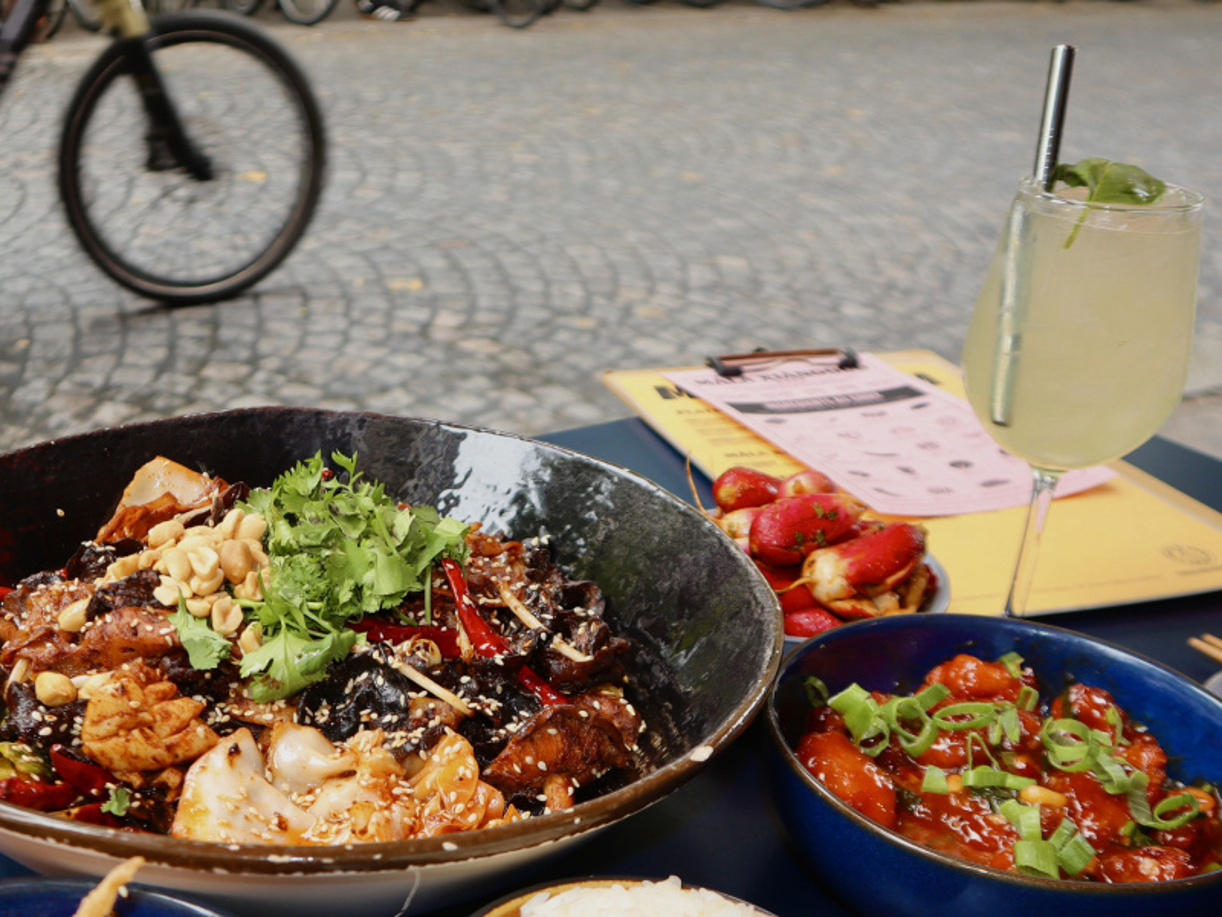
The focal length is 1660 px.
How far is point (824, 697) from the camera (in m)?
0.566
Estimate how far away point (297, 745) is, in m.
0.526
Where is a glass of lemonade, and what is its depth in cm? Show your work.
Pixel: (1080, 335)
Edges: (1007, 613), (1123, 204)
Apparent span = √((1123 − 1007)² + (613 − 204)²) = 425 px
Physical span ≈ 15.5 cm
Depth = focal length × physical span / apparent span = 1660 × 15.5 / 425 = 60.5 cm
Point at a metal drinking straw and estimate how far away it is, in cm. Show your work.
Pixel: (1015, 234)
Edges: (993, 421), (1063, 45)
Apparent span = √((1063 − 993)² + (421 − 45)²) = 382 px
Physical span ≈ 14.2 cm
Depth = focal length × physical span / apparent span = 1660 × 14.2 / 382 = 61.7 cm
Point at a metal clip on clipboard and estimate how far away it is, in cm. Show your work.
Pixel: (775, 358)
Edges: (704, 364), (856, 353)
Apparent span = √((856 − 704)² + (364 − 353)²) = 152 px
Physical span ≈ 8.1 cm
Depth = focal length × physical span / apparent span = 1660 × 8.1 / 152 = 88.5 cm
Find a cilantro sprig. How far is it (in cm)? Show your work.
Pixel: (333, 566)
Edges: (251, 691), (385, 492)
Apparent span = √((385 − 251)² + (691 − 492)²) = 240 px
Physical span ≈ 8.1 cm
Depth = focal length × physical span / apparent span = 1660 × 8.1 / 240 = 56.0 cm
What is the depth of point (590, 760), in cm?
53.9
